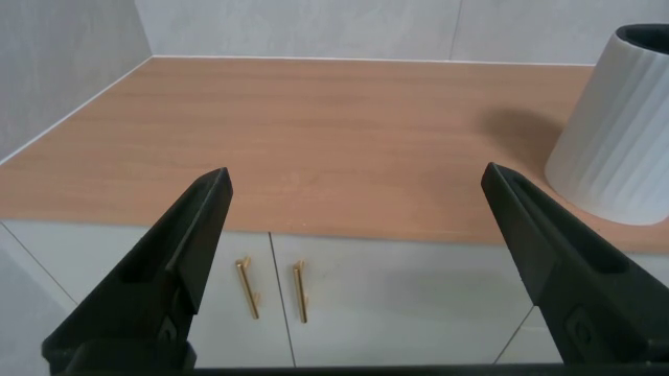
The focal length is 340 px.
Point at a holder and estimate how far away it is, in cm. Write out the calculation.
Pixel: (618, 136)
Endpoints: (606, 44), (606, 218)
Apparent span = 218 − 44 = 174 px
Real span ≈ 21.1 cm
Distance = focal length × real span ÷ apparent span = 340 × 21.1 ÷ 174 = 41.2 cm
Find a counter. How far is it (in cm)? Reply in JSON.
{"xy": [345, 136], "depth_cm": 58.5}
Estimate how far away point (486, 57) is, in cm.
86.3
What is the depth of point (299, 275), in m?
0.48
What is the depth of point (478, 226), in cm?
42.3
